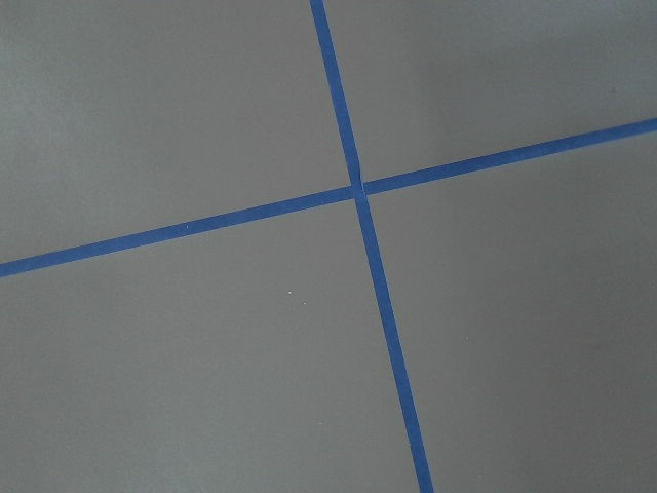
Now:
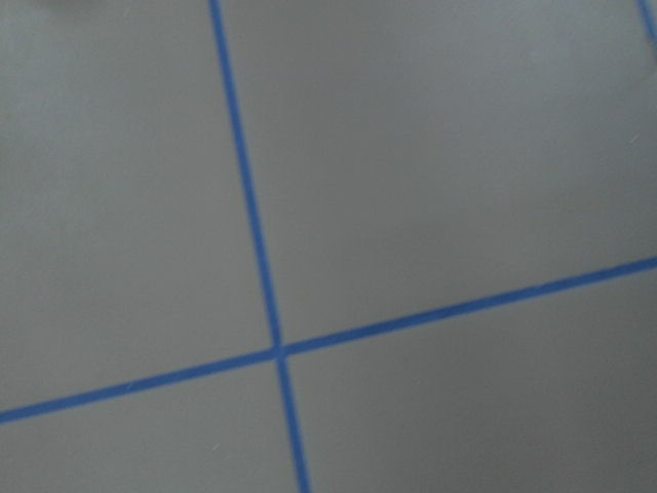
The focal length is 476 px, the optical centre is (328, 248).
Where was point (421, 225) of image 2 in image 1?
[522, 48]
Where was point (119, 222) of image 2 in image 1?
[164, 42]
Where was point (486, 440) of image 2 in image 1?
[589, 292]
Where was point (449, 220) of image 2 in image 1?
[555, 43]
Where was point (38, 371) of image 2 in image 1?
[77, 214]
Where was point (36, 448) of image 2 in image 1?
[79, 300]
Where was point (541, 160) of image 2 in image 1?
out of view
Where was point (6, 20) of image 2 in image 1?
out of view
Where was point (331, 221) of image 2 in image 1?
[416, 42]
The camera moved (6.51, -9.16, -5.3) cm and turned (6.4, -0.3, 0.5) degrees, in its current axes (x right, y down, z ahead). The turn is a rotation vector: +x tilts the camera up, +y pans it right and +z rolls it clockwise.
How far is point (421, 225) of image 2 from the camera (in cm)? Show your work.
Same point in image 1: (522, 48)
Lens distortion: small
Without the rotation = (522, 48) rotated by (-6.4, 0.3, -0.5) degrees = (516, 106)
Parallax in y = 106 - 225 = -119 px
Pixels from centre = 106 - 248 = -142 px
Depth = (focal length * move down - pixels from centre * move ahead) / parallax = (476 * (-9.16) - (-142) * (-5.3)) / (-119) = (-4360.16 - 752.6) / (-119) = -5112.76 / (-119) = 43.0 cm
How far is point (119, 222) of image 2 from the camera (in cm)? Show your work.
Same point in image 1: (164, 42)
Lens distortion: small
Without the rotation = (164, 42) rotated by (-6.4, 0.3, -0.5) degrees = (172, 104)
Parallax in y = 104 - 222 = -118 px
Pixels from centre = 104 - 248 = -144 px
Depth = (focal length * move down - pixels from centre * move ahead) / parallax = (476 * (-9.16) - (-144) * (-5.3)) / (-118) = (-4360.16 - 763.2) / (-118) = -5123.36 / (-118) = 43.4 cm
